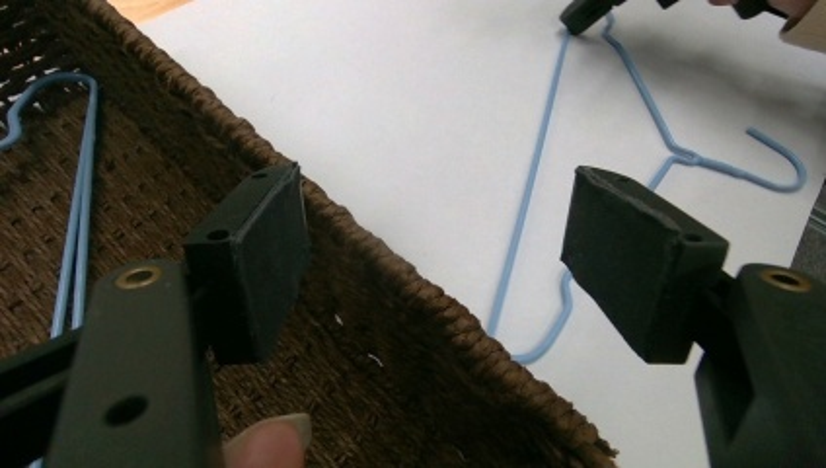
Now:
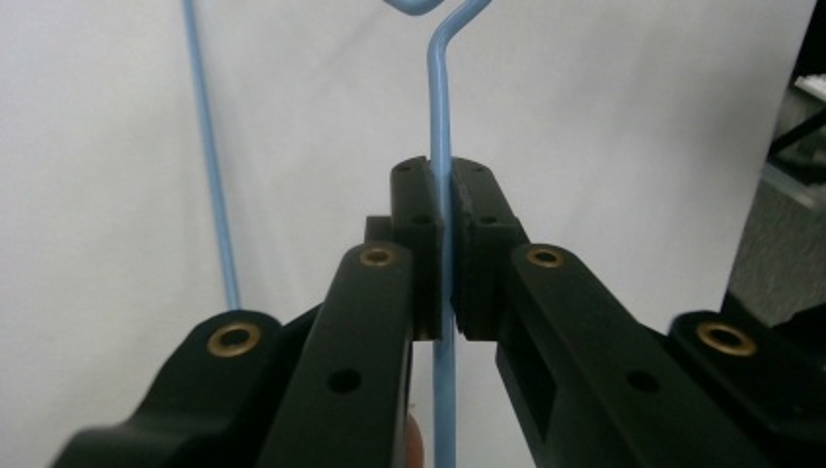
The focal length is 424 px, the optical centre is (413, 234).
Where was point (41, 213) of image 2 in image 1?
[377, 152]
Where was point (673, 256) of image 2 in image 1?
[760, 213]
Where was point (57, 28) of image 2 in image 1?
[372, 66]
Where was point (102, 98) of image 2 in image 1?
[398, 100]
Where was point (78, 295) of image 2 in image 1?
[400, 192]
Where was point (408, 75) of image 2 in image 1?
[568, 97]
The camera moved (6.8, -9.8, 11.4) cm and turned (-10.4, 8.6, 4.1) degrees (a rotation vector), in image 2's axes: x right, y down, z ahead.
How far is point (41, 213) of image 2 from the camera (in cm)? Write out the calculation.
Match in image 1: (377, 152)
Lens distortion: small
Without the rotation = (377, 152) rotated by (10.4, -8.6, -4.1) degrees = (298, 70)
Shift in x = 298 - 41 = 257 px
Pixels from centre = 298 - 413 = -115 px
Depth = (focal length * move right - pixels from centre * move ahead) / shift = (424 * 6.8 - (-115) * 11.4) / 257 = (2883.2 - (-1311)) / 257 = 4194.2 / 257 = 16.3 cm
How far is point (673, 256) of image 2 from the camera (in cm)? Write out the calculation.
Match in image 1: (760, 213)
Lens distortion: small
Without the rotation = (760, 213) rotated by (10.4, -8.6, -4.1) degrees = (668, 119)
Shift in y = 119 - 256 = -137 px
Pixels from centre = 119 - 234 = -115 px
Depth = (focal length * move down - pixels from centre * move ahead) / shift = (424 * (-9.8) - (-115) * 11.4) / (-137) = (-4155.2 - (-1311)) / (-137) = -2844.2 / (-137) = 20.8 cm
